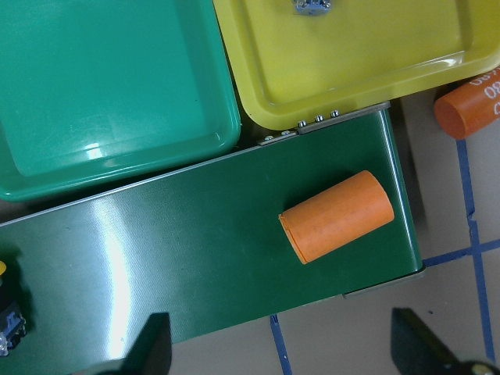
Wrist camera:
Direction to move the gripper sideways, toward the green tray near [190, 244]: left.
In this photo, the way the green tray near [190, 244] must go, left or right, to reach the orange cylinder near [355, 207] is right.
